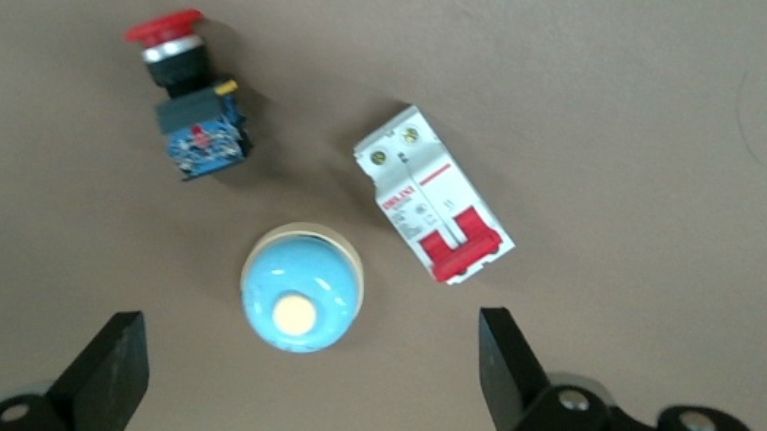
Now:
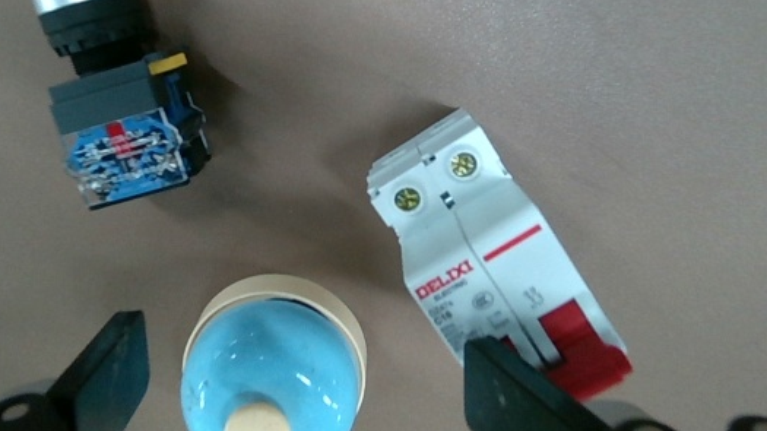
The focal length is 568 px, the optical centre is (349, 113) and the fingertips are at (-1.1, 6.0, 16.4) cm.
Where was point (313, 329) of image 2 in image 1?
[325, 252]
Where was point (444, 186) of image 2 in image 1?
[400, 149]
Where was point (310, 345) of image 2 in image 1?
[323, 261]
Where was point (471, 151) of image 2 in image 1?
[414, 127]
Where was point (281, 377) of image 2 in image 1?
[306, 280]
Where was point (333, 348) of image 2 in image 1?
[339, 262]
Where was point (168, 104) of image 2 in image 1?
[227, 113]
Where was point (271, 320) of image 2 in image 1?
[298, 247]
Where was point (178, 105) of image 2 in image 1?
[233, 114]
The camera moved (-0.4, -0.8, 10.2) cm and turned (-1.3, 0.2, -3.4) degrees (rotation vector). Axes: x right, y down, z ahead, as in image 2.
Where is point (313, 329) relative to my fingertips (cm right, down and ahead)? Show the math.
Same point in image 1: (325, 252)
Lens distortion: small
Corrected for the turn = (325, 252) rotated by (1.3, -0.2, 3.4) degrees = (315, 237)
Parallax in y = 237 - 329 = -92 px
Pixels from centre = 237 - 113 = 124 px
Depth = (focal length * move down - pixels from centre * move ahead) / parallax = (568 * (-0.8) - 124 * 10.2) / (-92) = (-454.4 - 1264.8) / (-92) = -1719.2 / (-92) = 18.7 cm
Right of the camera = (x - centre x) * depth / focal length = (313 - 349) * 18.7 / 568 = -1.2 cm
Down from the camera = (y - centre y) * depth / focal length = (329 - 113) * 18.7 / 568 = 7.1 cm
Offset = (right, down, depth) - fingertips = (-1.2, 7.1, 18.7) - (-1.1, 6.0, 16.4) = (-0.1, 1.1, 2.3) cm
Would closing now pinch that exact spot? no
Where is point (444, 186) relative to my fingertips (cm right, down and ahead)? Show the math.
Same point in image 1: (400, 149)
Lens distortion: small
Corrected for the turn = (400, 149) rotated by (1.3, -0.2, 3.4) degrees = (396, 139)
Parallax in x = 396 - 444 = -48 px
Pixels from centre = 396 - 349 = 47 px
Depth = (focal length * move right - pixels from centre * move ahead) / parallax = (568 * (-0.4) - 47 * 10.2) / (-48) = (-227.2 - 479.4) / (-48) = -706.6 / (-48) = 14.7 cm
Right of the camera = (x - centre x) * depth / focal length = (444 - 349) * 14.7 / 568 = 2.5 cm
Down from the camera = (y - centre y) * depth / focal length = (186 - 113) * 14.7 / 568 = 1.9 cm
Offset = (right, down, depth) - fingertips = (2.5, 1.9, 14.7) - (-1.1, 6.0, 16.4) = (3.6, -4.1, -1.7) cm
Would closing now pinch that exact spot? no
